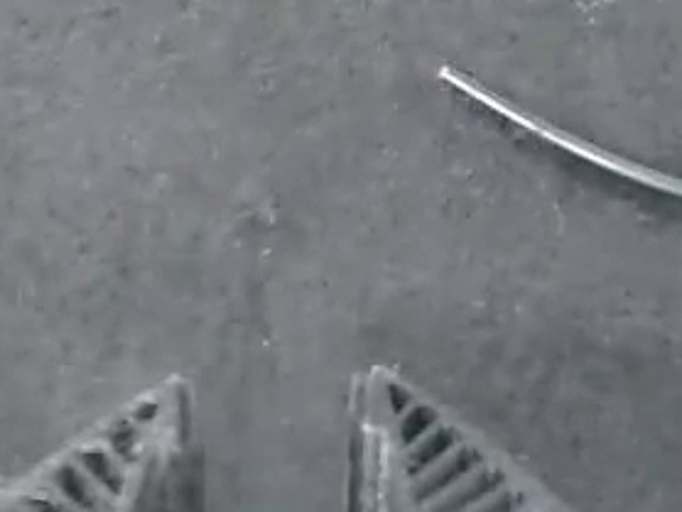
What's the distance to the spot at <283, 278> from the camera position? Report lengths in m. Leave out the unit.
0.158
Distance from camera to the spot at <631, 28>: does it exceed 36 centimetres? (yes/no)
no
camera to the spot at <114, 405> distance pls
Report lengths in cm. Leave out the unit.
15.5
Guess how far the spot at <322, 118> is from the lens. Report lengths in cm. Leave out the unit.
16.3
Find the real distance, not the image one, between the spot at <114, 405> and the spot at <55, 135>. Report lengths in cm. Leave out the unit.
4.2
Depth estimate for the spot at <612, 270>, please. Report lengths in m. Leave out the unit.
0.154
